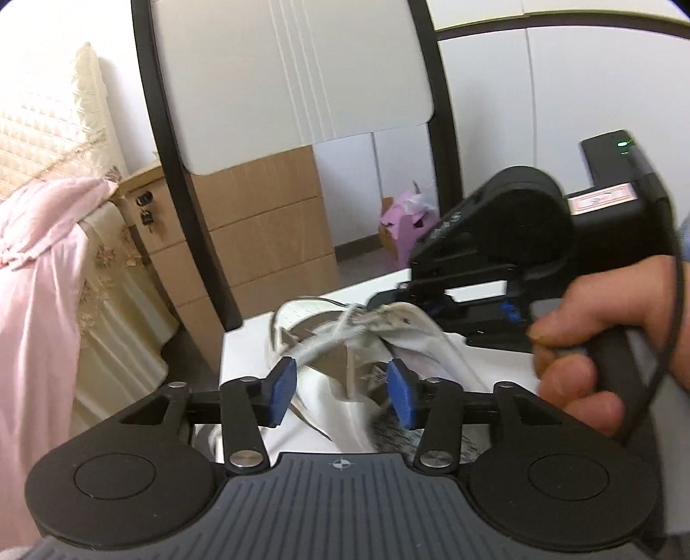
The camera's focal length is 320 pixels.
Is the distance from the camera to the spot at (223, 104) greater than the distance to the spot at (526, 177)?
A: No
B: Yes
B: Yes
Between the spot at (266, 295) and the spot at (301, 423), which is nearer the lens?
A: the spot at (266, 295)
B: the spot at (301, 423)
B: the spot at (301, 423)
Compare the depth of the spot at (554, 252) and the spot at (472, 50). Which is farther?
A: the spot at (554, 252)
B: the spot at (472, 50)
B: the spot at (472, 50)
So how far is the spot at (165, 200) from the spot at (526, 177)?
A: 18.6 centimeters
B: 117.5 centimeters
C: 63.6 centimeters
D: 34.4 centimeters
C: 63.6 centimeters
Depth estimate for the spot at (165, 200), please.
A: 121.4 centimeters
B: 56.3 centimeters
B: 56.3 centimeters
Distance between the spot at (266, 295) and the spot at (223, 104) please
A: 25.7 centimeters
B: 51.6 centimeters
B: 51.6 centimeters
